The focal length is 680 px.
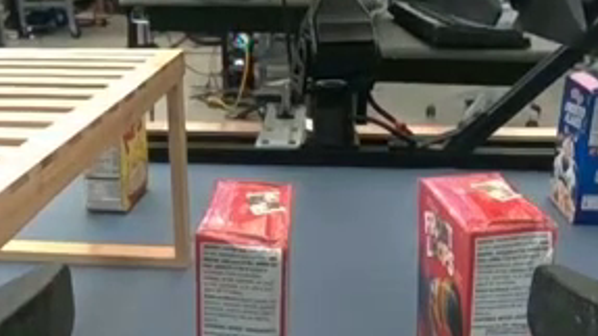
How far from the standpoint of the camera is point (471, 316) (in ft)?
1.057

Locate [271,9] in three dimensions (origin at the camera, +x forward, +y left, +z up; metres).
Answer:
(1.140, 0.048, 0.266)

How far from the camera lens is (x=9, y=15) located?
5.269 m

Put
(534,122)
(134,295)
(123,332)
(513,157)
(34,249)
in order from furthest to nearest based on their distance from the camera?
(534,122) → (513,157) → (34,249) → (134,295) → (123,332)

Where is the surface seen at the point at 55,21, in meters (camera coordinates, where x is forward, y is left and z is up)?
(5.509, 2.046, 1.222)

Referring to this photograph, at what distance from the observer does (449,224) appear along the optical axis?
0.336 metres

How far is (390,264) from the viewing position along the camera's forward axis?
540 mm

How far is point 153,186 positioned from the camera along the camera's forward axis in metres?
0.693

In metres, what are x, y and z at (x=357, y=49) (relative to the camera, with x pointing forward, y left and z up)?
(0.717, -0.059, 0.124)

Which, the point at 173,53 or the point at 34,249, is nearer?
the point at 173,53

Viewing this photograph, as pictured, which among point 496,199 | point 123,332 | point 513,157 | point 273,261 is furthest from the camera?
point 513,157

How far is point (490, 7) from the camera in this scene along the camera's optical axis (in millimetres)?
368

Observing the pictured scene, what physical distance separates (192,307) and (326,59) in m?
0.346

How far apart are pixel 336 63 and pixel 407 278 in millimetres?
289

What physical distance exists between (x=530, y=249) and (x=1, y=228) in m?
0.227

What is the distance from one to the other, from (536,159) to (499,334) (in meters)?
0.471

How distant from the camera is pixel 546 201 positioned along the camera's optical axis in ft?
2.217

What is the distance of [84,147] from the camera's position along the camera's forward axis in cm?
28.8

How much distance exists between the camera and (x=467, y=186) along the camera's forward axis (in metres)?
0.352

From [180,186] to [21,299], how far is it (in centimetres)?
43.3

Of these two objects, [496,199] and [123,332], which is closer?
[496,199]

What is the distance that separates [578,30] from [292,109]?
0.551 metres

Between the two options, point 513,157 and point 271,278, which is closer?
point 271,278
